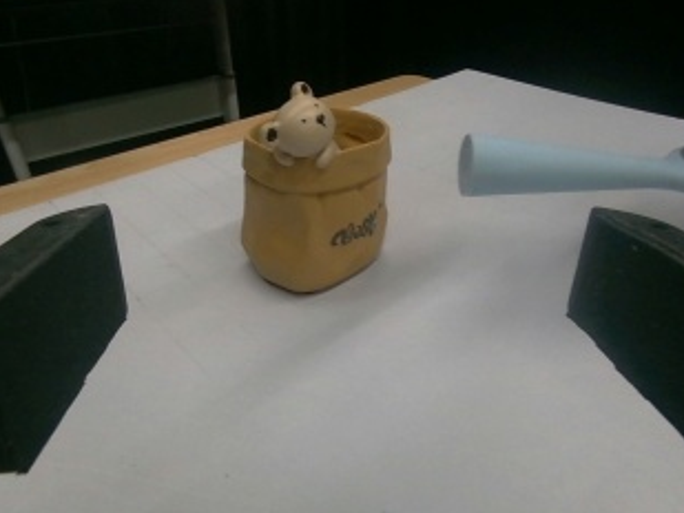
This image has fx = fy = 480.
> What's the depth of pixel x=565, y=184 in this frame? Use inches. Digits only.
9.0
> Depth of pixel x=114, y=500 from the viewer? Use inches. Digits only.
6.5
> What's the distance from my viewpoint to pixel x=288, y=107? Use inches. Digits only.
8.1
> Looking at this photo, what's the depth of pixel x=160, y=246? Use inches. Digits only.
11.7
